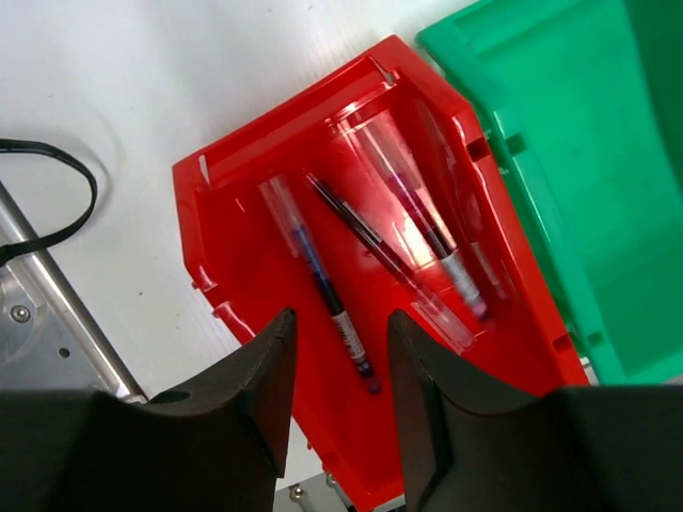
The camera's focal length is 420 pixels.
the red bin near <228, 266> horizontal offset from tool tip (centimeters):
left: 4.7
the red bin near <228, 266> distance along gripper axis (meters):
0.032
